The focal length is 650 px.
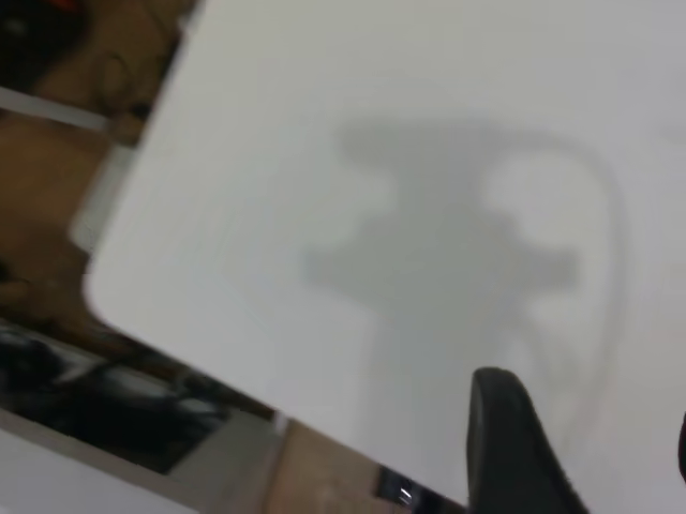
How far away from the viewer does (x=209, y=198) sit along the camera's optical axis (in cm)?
43.5

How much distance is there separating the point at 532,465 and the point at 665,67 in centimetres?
35.6

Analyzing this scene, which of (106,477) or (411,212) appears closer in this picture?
(411,212)

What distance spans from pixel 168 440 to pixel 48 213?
0.615 m

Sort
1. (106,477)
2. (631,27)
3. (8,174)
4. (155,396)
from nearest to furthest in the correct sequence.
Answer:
(631,27) < (106,477) < (155,396) < (8,174)

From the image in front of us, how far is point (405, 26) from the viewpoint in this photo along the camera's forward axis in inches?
15.95

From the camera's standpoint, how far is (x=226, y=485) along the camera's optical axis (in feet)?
3.394

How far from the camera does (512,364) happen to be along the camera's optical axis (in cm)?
40.9

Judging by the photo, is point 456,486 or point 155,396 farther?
point 155,396

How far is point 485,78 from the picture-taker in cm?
39.9

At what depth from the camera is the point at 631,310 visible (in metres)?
0.394

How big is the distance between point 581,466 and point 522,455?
34.7 cm

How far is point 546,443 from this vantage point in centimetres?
9.9

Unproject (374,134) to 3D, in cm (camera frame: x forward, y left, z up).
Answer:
(41.3, -1.5, 8.2)

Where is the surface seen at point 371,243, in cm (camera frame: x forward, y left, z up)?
(41.9, -1.3, 1.3)

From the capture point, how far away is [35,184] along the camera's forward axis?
1459 mm

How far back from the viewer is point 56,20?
1.427m

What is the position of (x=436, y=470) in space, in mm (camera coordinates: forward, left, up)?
(422, -55, -132)

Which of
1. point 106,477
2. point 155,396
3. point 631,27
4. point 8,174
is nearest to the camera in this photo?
point 631,27

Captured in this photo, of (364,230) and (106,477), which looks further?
(106,477)

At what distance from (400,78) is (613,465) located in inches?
10.61

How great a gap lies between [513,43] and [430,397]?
0.734ft

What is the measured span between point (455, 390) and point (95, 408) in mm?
985
